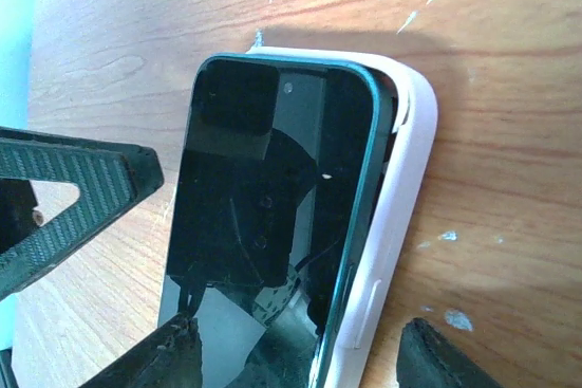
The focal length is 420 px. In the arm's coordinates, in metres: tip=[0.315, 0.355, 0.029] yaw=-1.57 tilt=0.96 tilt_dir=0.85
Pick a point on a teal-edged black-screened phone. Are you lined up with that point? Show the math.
Teal-edged black-screened phone: at (267, 205)
Going straight down, the gripper lands at: (321, 328)
Offset right in the image ≈ -0.018 m
Offset up in the image ≈ 0.030 m
Image right, in the arm's axes = (cos(yaw), sin(yaw)) = (cos(-1.57), sin(-1.57)) = (0.001, -1.000)
Image up, in the arm's axes = (-sin(yaw), cos(yaw)) = (1.000, 0.001)
Move = offset right × image right + offset up × image up = -0.018 × (0.001, -1.000) + 0.030 × (1.000, 0.001) = (0.030, 0.018) m
New position = tip + move = (0.315, 0.355) + (0.030, 0.018) = (0.345, 0.373) m
Length of the move = √(0.030² + 0.018²) = 0.035 m
Lined up (within 0.02 m)? 0.035 ≥ 0.02, so no
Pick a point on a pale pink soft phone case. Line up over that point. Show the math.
Pale pink soft phone case: at (409, 166)
Going straight down, the gripper lands at: (321, 328)
Offset right in the image ≈ 0.023 m
Offset up in the image ≈ 0.037 m
Image right, in the arm's axes = (cos(yaw), sin(yaw)) = (cos(-1.57), sin(-1.57)) = (0.001, -1.000)
Image up, in the arm's axes = (-sin(yaw), cos(yaw)) = (1.000, 0.001)
Move = offset right × image right + offset up × image up = 0.023 × (0.001, -1.000) + 0.037 × (1.000, 0.001) = (0.037, -0.023) m
New position = tip + move = (0.315, 0.355) + (0.037, -0.023) = (0.352, 0.332) m
Length of the move = √(0.037² + (-0.023)²) = 0.044 m
Lined up before the move (within 0.02 m)? 0.044 ≥ 0.02, so no
